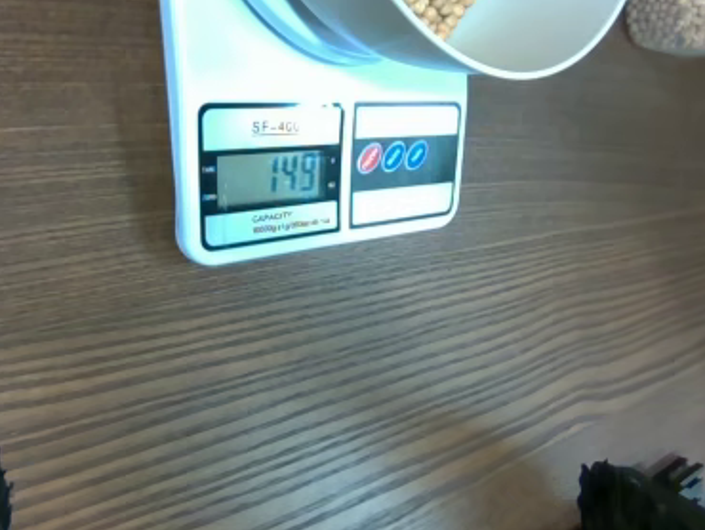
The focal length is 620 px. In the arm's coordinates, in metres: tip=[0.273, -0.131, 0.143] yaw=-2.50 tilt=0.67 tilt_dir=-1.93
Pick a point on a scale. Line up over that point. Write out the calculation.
Scale: pixel (309, 170)
Spot straight below the gripper: (66, 322)
Gap right in the image ~ 0.094 m
Gap up in the image ~ 0.058 m
Image right, in the arm's axes = (cos(yaw), sin(yaw)) = (cos(-2.50), sin(-2.50)) = (-0.801, -0.598)
Image up, in the arm's axes = (-sin(yaw), cos(yaw)) = (0.598, -0.801)
Move = gap right * image right + gap up * image up = 0.094 * (-0.801, -0.598) + 0.058 * (0.598, -0.801) = (-0.041, -0.103) m
New position = tip + move = (0.273, -0.131) + (-0.041, -0.103) = (0.232, -0.234) m
Length of the move = sqrt((-0.041)**2 + (-0.103)**2) = 0.111 m
Already lined up (within 0.02 m)? 0.111 >= 0.02, so no
